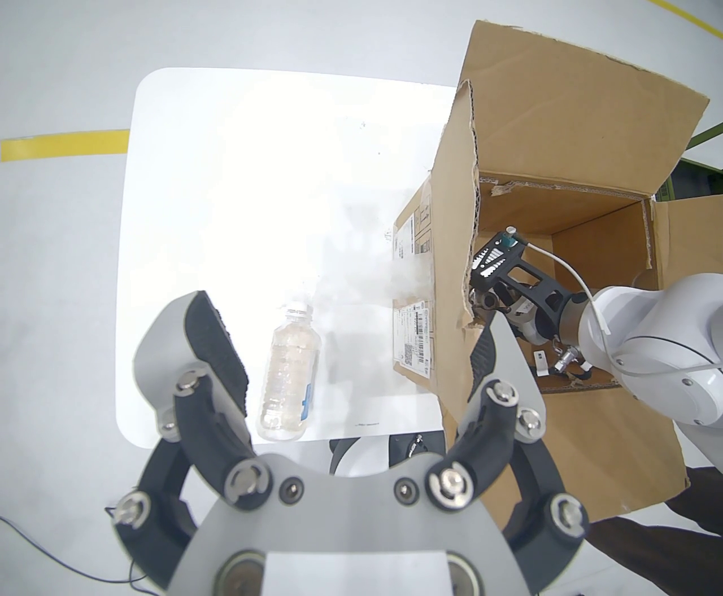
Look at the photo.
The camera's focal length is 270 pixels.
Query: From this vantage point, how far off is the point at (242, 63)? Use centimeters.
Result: approximately 106.7cm
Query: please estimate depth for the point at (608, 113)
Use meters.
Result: approximately 0.250m
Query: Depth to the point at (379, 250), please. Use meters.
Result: approximately 0.437m
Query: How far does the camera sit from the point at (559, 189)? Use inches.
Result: approximately 12.3in
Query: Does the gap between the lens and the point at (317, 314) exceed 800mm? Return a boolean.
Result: false
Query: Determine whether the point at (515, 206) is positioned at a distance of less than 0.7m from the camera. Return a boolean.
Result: true
